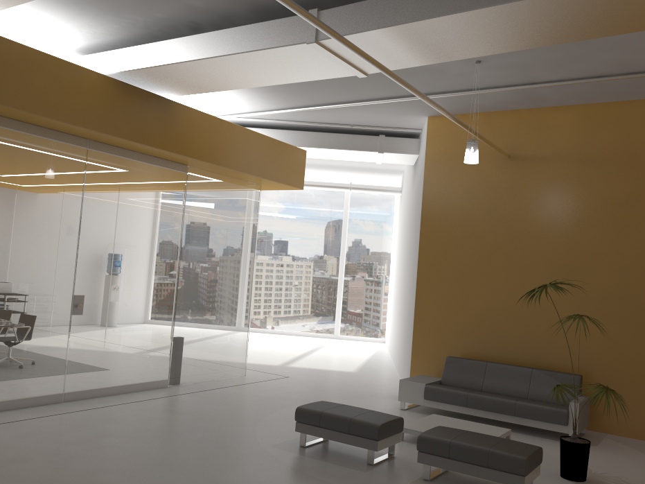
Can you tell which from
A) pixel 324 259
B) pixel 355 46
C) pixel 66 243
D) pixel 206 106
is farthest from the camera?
pixel 324 259

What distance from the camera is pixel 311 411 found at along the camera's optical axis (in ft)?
20.8

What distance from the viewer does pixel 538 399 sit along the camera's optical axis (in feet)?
26.7

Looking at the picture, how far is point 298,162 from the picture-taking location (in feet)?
35.1

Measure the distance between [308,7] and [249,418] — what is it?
4.76 meters

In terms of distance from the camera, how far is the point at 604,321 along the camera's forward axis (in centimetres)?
825

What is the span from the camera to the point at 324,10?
5.83 metres

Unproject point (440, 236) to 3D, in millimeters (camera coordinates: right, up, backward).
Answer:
(1855, 82, -9651)

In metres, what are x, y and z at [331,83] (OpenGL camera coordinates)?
(0.13, 2.23, -8.65)

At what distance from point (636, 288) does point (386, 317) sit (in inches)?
398

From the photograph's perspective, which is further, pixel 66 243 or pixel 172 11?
pixel 66 243

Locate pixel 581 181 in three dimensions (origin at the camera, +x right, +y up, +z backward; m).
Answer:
(3.63, 0.85, -8.57)

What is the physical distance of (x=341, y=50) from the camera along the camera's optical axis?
6048mm

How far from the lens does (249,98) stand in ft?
32.0

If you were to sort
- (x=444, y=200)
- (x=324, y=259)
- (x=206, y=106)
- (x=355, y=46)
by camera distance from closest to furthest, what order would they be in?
(x=355, y=46), (x=444, y=200), (x=206, y=106), (x=324, y=259)

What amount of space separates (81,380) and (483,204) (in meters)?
6.17

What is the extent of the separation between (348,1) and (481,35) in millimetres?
1388

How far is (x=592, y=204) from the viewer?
8.46 metres

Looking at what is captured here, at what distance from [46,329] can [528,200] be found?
6718 millimetres

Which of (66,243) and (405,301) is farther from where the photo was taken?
(405,301)

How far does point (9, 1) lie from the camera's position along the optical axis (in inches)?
226

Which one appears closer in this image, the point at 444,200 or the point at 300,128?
the point at 444,200

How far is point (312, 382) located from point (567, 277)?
444 cm
